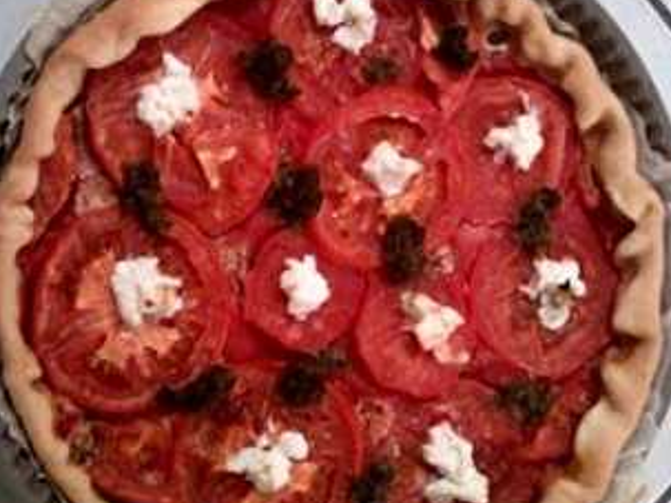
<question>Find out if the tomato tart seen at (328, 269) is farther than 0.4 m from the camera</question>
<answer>yep</answer>
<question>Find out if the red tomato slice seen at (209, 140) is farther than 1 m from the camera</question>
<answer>nope</answer>
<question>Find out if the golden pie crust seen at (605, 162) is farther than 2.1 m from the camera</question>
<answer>nope</answer>
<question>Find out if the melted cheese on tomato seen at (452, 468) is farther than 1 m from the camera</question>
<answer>nope</answer>
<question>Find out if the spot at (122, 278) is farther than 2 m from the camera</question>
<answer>nope</answer>
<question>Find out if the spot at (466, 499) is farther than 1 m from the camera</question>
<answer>nope</answer>
